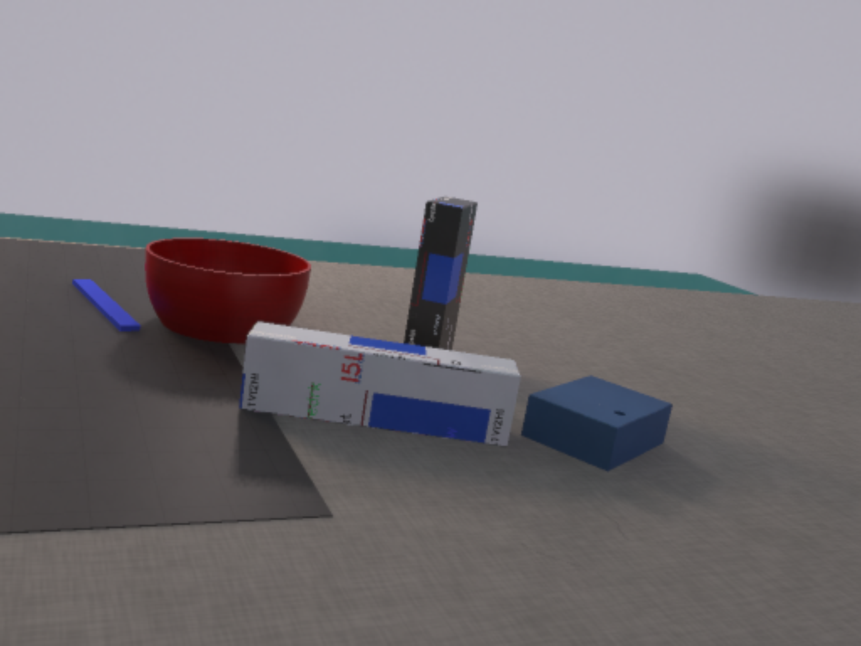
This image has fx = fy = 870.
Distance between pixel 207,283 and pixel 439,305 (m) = 0.14 metres
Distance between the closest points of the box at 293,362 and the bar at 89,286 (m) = 0.11 metres
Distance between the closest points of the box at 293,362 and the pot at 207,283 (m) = 0.07 metres
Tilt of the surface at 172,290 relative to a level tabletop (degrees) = 82°
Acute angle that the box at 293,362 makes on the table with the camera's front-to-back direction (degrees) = 86°
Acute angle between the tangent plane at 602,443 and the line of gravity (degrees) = 0°
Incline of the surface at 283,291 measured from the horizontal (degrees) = 86°
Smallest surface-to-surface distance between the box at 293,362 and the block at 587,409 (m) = 0.01 metres
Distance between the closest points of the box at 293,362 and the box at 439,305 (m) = 0.08 metres
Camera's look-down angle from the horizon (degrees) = 14°
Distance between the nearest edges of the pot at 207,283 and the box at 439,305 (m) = 0.07 metres
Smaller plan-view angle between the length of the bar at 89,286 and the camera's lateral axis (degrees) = 55°
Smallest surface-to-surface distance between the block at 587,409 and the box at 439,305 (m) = 0.09 metres
